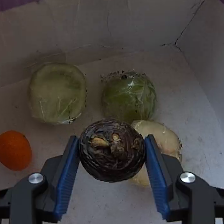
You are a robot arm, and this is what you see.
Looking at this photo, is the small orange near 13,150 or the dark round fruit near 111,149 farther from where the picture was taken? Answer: the small orange
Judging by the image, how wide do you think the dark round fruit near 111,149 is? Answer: about 3.8 cm
